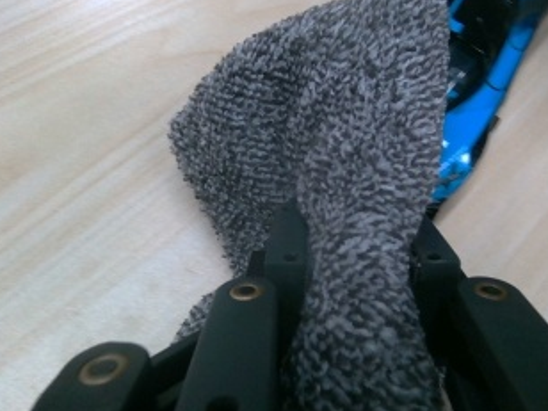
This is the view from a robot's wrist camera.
1. What is the distance between the camera and the cloth at (340, 127)?
A: 279 mm B: 85 mm C: 154 mm D: 504 mm
B
2. Let me know whether the surface at (159, 278) is farther from the camera than 190 mm.
A: Yes B: No
B
3. Check whether the distance from the camera to the surface at (31, 173) is below 100 mm.
A: Yes B: No
B
4. From this vantage point, how far off is the car at (483, 91)?
A: 124 mm B: 237 mm
A
5. Checking: how far is the surface at (125, 248) from my camera right now?
A: 81 mm B: 126 mm C: 53 mm D: 34 mm
B
6. For this image, determine the depth of the surface at (342, 239).
A: 75 mm B: 146 mm
A
7. Quick sanity check: the surface at (125, 86) more than 64 mm out from the camera?
A: Yes B: No
A
8. Give an estimate of the distance between the surface at (125, 86) and the cloth at (340, 127).
A: 95 mm B: 409 mm C: 197 mm
A
